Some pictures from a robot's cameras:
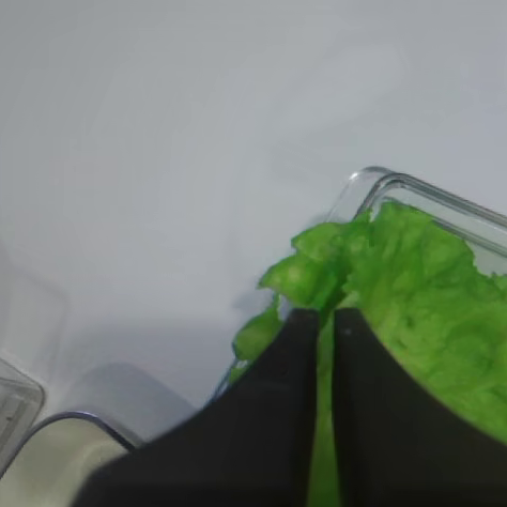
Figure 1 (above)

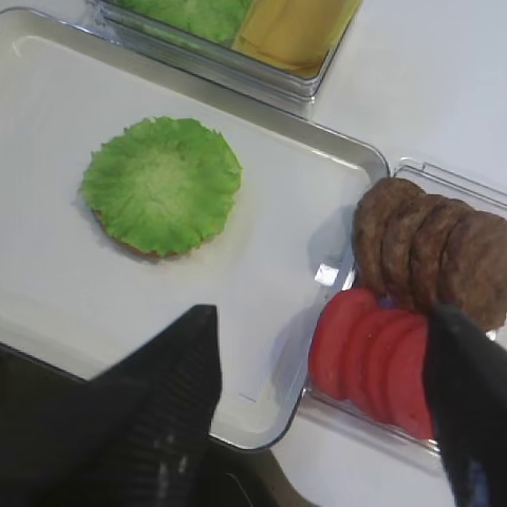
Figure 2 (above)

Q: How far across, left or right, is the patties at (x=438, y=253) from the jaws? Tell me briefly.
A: Just about 8.2 cm right.
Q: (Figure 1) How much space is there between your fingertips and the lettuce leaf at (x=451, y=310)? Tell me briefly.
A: 7.3 cm from the fingertips.
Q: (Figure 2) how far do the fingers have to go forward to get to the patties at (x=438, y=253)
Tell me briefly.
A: 23.0 cm more.
